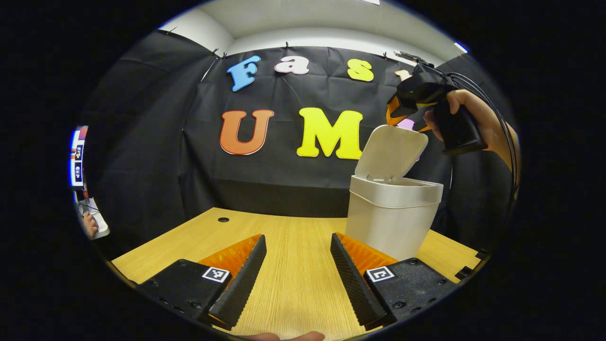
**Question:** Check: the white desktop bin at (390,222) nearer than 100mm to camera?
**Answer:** no

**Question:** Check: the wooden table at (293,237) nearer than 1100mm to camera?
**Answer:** yes

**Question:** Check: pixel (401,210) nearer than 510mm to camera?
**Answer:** yes

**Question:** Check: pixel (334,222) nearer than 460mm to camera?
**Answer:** no

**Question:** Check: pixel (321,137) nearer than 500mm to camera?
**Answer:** no

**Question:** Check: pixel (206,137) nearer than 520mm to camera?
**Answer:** no

